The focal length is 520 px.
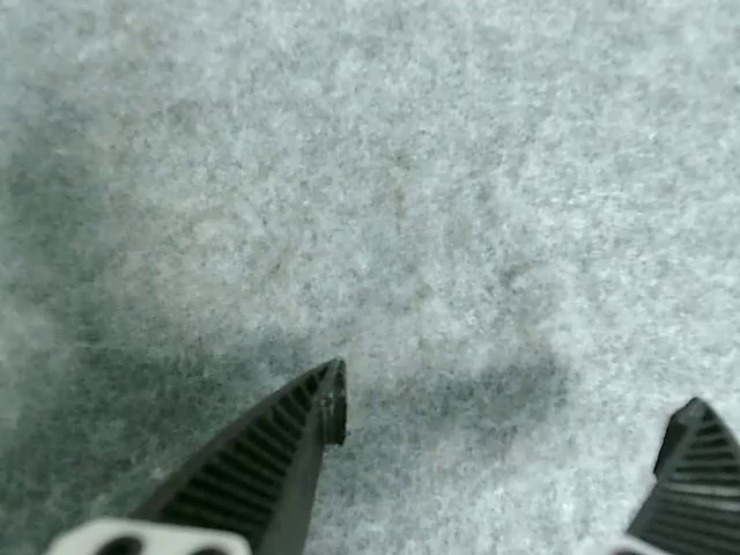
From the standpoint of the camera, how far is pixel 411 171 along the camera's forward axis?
0.487 ft

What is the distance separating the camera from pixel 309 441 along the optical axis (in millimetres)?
99

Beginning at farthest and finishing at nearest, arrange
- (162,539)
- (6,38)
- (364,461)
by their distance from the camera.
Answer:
(6,38), (364,461), (162,539)

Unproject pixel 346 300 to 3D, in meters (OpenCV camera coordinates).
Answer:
(-0.010, 0.006, 0.142)

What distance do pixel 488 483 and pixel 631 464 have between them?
0.037 metres

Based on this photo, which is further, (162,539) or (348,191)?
(348,191)

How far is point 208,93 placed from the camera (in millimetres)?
153

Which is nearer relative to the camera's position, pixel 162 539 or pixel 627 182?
pixel 162 539

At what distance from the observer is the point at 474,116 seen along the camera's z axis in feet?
0.498

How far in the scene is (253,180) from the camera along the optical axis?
5.82 inches

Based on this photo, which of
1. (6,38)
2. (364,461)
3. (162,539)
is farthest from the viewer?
(6,38)

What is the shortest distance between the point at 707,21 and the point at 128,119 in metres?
0.174

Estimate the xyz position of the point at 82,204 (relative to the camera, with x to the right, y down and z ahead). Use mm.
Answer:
(-84, -21, 147)

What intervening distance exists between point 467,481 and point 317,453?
0.047 metres

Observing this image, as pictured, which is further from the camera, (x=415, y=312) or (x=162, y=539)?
(x=415, y=312)

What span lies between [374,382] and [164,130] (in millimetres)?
93

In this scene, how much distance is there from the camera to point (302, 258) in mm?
144

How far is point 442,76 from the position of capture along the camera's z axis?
154 millimetres

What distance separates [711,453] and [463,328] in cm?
6.2

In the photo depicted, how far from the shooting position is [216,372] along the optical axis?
0.138m

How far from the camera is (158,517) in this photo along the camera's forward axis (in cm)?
7.6

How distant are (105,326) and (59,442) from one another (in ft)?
0.103

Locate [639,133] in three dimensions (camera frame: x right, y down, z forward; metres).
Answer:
(0.074, -0.042, 0.151)
